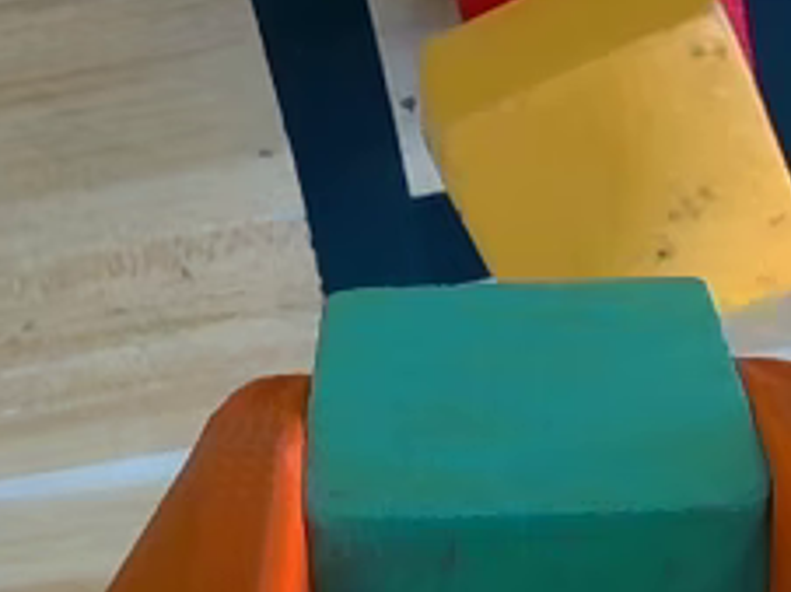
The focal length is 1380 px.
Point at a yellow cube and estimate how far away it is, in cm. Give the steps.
Position in the image: (617, 166)
Edges: (467, 228), (757, 96)
Span in pixels = sqrt((757 - 467)**2 + (228 - 96)**2) = 319 px
Physical span ~ 3.9 cm
Depth = focal length * physical span / span in pixels = 1380 * 3.9 / 319 = 16.9 cm
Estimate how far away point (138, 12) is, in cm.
24.1
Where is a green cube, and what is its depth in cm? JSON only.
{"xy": [537, 506], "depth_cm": 12.0}
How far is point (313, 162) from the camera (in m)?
0.26
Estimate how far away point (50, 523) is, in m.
0.30
